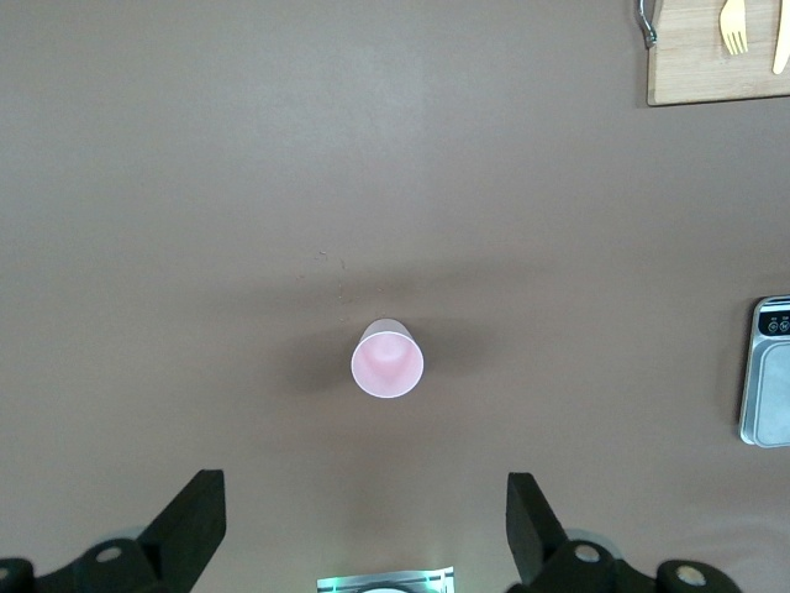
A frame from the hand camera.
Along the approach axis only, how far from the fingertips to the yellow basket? no yellow basket visible
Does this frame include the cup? yep
